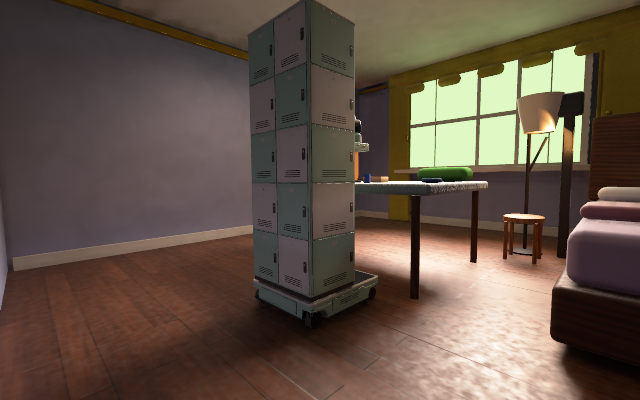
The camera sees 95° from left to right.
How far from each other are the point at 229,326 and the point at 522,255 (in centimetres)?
297.8

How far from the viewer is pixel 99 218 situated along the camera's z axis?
320.2cm

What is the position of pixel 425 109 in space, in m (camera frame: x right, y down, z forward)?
(1.831, -1.570, 5.127)

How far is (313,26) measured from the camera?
4.866 feet

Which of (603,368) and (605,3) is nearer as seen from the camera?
(603,368)

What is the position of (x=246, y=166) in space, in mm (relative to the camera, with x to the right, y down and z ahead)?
(-1105, -504, 4442)

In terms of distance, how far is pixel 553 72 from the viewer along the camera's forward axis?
12.724 feet

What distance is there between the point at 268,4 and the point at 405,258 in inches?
120.75

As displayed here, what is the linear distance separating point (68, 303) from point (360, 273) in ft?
6.493

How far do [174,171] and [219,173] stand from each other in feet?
1.963

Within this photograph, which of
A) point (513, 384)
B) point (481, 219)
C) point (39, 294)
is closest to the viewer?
point (513, 384)

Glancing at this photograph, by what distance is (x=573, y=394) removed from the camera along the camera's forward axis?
111.6 cm

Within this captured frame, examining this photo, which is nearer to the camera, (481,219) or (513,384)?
(513,384)

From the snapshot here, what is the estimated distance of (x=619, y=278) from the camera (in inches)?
48.56

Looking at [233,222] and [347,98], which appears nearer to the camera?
[347,98]

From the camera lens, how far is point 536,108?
291.3cm

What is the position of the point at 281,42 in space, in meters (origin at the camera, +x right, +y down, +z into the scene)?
(-0.210, -0.857, 1.608)

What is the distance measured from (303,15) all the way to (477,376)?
1824 millimetres

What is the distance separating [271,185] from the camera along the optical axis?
1750mm

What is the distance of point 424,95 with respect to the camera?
5.124 metres

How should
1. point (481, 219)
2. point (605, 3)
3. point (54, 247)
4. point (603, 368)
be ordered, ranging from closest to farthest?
point (603, 368)
point (54, 247)
point (605, 3)
point (481, 219)

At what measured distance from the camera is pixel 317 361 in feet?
4.367

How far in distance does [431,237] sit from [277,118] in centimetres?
310.0
